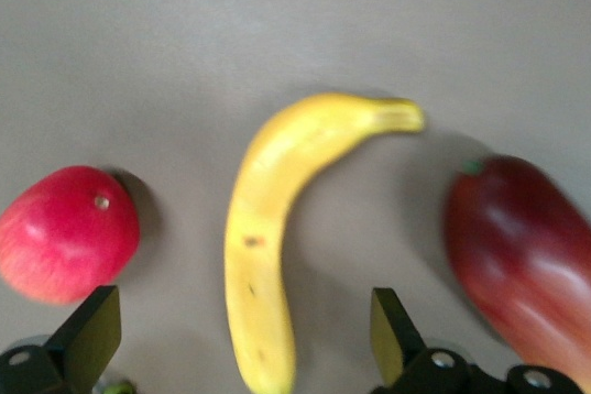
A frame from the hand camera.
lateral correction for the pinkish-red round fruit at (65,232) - 9.9 cm to the left
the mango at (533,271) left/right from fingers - 12.2 cm to the right
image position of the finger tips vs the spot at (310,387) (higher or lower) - higher
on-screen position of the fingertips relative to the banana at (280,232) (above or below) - below
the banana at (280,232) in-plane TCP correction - 1.5 cm to the right and 1.1 cm up
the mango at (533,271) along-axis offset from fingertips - 1.8 cm
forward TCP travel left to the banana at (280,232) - 6.7 cm
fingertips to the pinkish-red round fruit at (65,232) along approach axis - 6.2 cm
